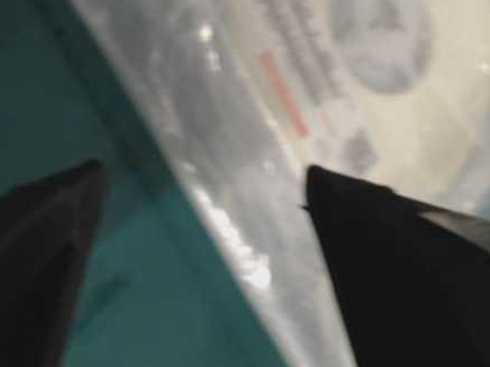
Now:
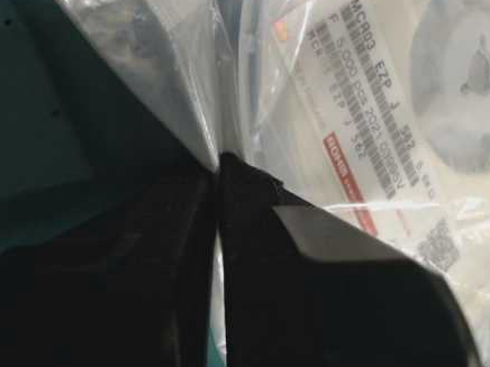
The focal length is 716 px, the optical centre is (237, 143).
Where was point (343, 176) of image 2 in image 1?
[270, 85]
